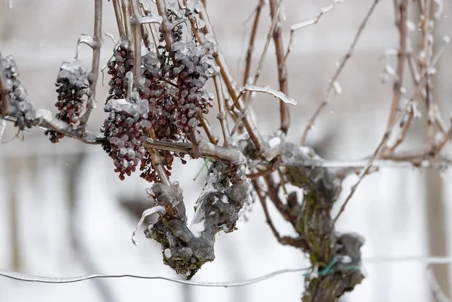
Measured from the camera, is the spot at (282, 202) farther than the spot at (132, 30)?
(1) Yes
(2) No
(1)

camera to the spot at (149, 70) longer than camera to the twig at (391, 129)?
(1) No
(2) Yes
(1)

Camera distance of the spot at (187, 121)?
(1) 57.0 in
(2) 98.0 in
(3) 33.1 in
(3)

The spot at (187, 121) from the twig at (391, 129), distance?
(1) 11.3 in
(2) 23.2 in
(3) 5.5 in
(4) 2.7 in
(2)

